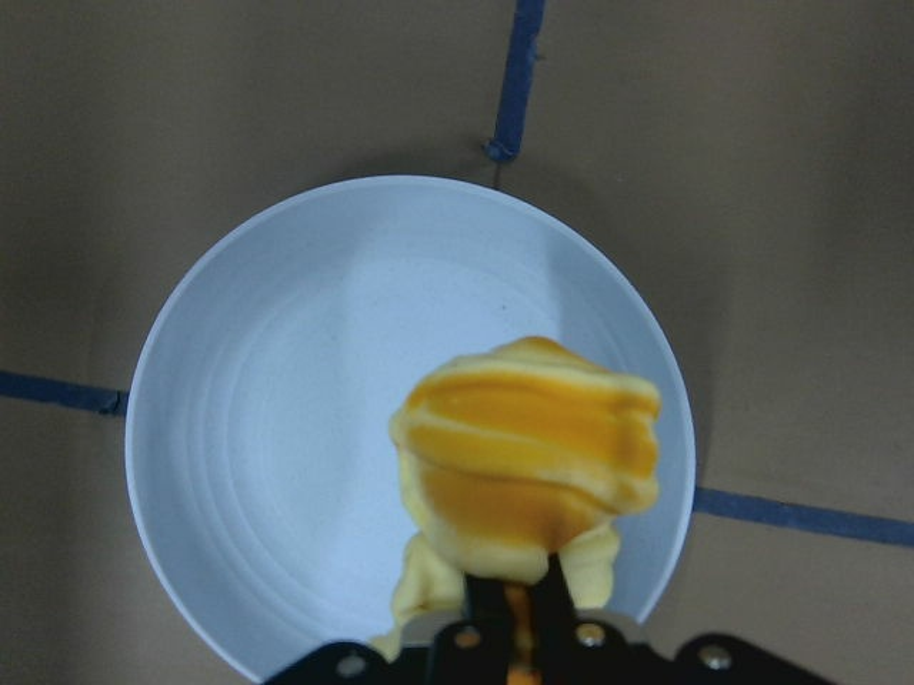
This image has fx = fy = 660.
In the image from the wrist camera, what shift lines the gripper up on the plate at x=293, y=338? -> 76 millimetres to the left, 48 millimetres up
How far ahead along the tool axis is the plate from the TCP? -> Approximately 100 millimetres
